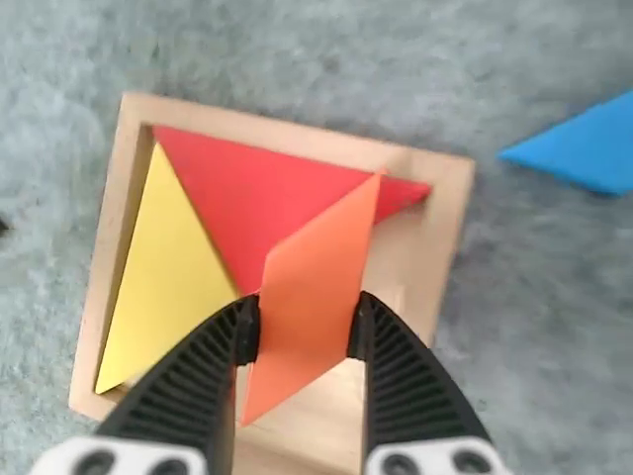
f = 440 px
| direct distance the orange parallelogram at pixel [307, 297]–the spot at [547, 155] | 3 in. |
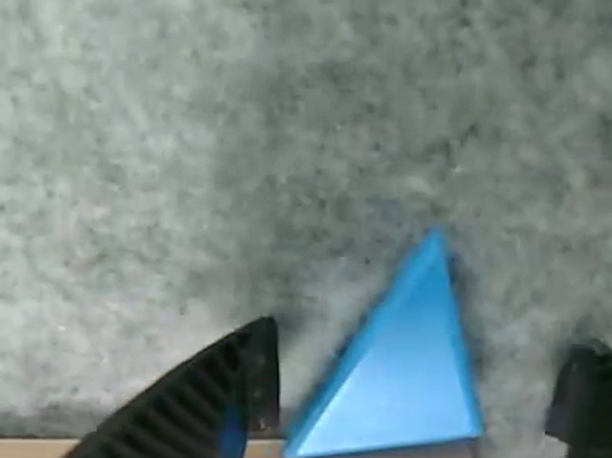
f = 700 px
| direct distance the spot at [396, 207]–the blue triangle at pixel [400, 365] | 1 in. |
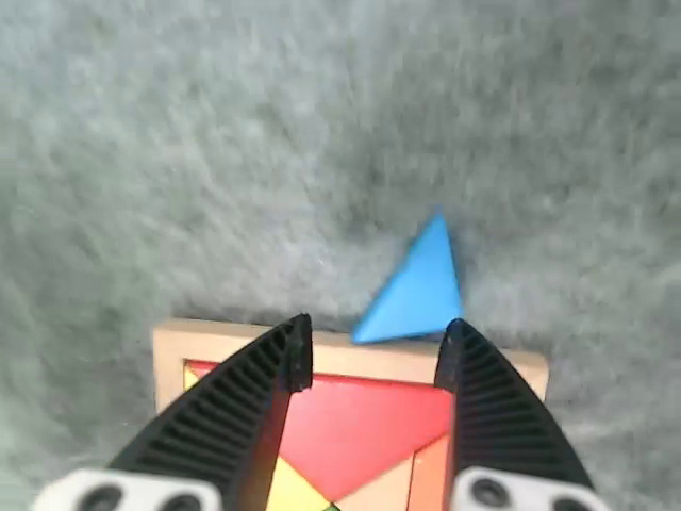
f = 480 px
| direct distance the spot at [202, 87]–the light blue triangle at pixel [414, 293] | 3 in. |
